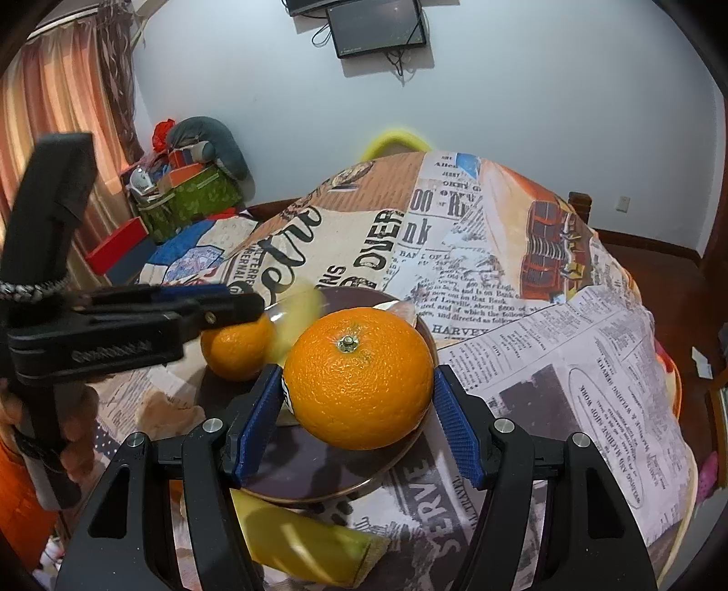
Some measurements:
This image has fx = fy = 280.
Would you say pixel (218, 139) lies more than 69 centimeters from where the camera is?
yep
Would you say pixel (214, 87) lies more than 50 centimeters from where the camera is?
yep
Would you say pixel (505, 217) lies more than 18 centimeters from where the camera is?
yep
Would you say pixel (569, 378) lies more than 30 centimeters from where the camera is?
nope
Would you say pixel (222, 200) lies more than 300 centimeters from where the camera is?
nope
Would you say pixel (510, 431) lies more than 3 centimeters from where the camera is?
yep
